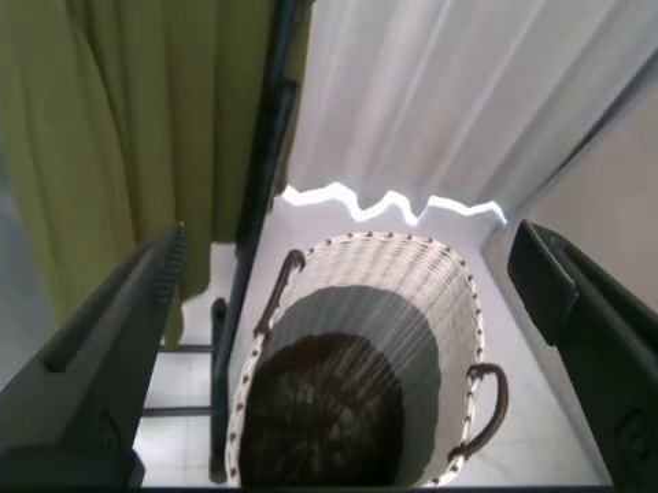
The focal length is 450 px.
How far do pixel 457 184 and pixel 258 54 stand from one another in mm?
1182

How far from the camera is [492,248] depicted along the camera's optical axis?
1.50m

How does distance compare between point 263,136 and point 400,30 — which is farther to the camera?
point 400,30

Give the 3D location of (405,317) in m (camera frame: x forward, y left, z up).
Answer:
(0.916, -0.157, -0.145)

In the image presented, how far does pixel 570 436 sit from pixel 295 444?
744 mm

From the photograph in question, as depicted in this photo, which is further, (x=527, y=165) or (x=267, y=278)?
(x=527, y=165)

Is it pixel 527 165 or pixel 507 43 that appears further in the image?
pixel 527 165

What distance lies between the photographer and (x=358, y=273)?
0.82 meters

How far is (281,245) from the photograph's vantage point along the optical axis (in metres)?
1.28

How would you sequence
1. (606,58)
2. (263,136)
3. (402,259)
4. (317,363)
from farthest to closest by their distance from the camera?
(606,58), (317,363), (402,259), (263,136)

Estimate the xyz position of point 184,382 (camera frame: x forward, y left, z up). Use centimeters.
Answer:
(95.9, 31.8, -30.0)

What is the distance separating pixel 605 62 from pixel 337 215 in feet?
2.76

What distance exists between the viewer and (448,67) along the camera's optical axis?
1123mm

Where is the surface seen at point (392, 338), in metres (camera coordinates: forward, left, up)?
(0.954, -0.137, -0.199)

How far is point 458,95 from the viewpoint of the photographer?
119.2cm

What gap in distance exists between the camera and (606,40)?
1.11 m

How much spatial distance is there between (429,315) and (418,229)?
0.68 m

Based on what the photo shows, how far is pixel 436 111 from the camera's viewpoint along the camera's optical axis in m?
1.23

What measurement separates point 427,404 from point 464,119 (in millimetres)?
829

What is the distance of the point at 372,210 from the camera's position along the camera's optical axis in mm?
1510

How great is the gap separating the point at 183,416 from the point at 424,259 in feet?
1.95

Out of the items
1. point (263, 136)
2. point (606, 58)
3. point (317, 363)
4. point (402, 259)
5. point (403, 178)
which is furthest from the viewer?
point (403, 178)

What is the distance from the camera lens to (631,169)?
1105mm
